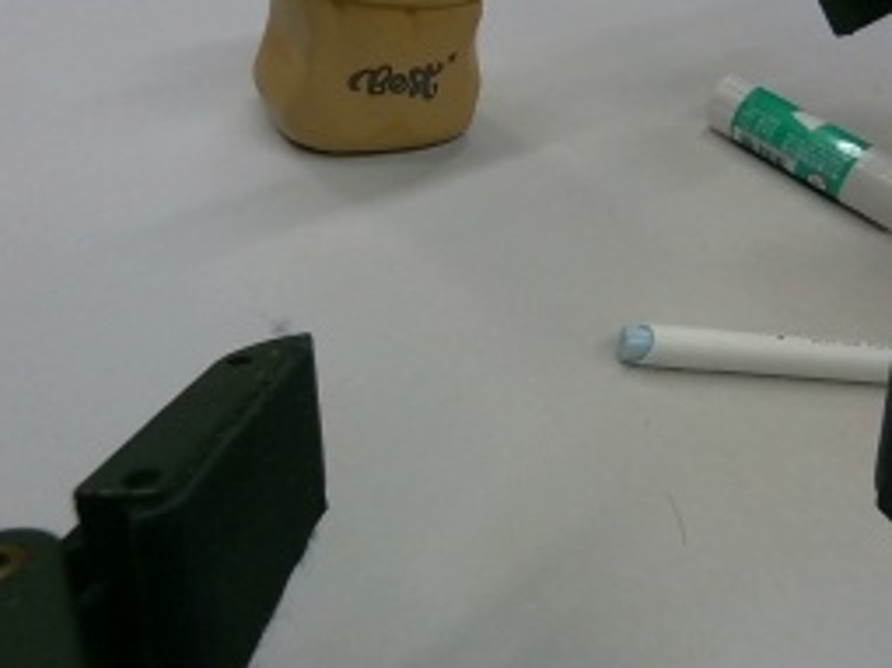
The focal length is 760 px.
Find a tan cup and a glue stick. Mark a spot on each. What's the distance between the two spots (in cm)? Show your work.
Tan cup: pixel (365, 64), depth ≈ 25.6 cm
Glue stick: pixel (792, 138), depth ≈ 31.4 cm
Difference across the image ≈ 16.4 cm
Depth difference = 31.4 - 25.6 = 5.8 cm
Distance = √(difference across the image² + depth difference²) = √(16.4² + 5.8²) = 17.4 cm
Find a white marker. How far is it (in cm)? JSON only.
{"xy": [662, 347], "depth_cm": 22.1}
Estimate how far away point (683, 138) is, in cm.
34.0
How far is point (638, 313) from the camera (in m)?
0.25
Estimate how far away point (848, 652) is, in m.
0.17
